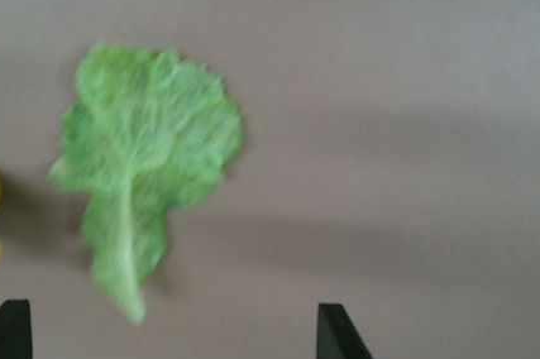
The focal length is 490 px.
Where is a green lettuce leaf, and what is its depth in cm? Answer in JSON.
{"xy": [152, 124], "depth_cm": 30.8}
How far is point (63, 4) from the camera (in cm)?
31.1
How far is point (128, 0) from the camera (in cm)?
30.9
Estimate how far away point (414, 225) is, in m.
0.33
